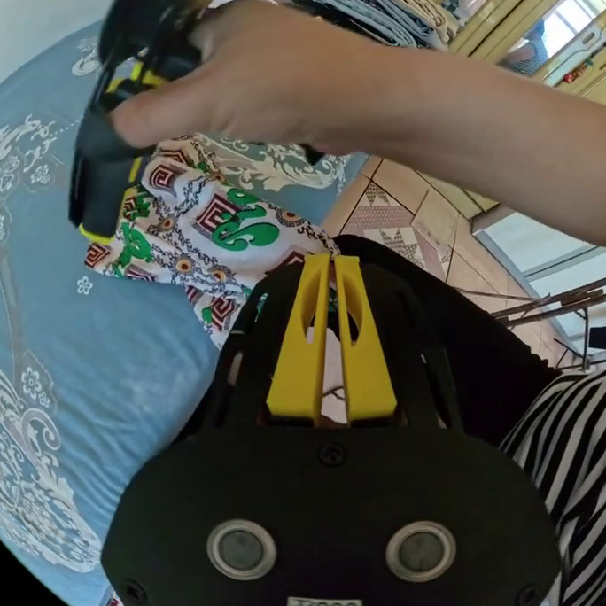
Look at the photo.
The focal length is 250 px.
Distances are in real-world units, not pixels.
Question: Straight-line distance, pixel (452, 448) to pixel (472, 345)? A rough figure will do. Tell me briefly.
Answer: Around 0.27 m.

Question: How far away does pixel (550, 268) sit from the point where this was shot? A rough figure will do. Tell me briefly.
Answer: It's roughly 1.18 m from the lens.

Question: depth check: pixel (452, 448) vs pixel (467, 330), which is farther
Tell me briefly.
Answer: Pixel (467, 330).

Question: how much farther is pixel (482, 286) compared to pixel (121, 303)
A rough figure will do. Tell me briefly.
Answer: Looks like 1.05 m.

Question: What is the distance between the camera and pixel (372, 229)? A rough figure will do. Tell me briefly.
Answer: 1.10 m or so.

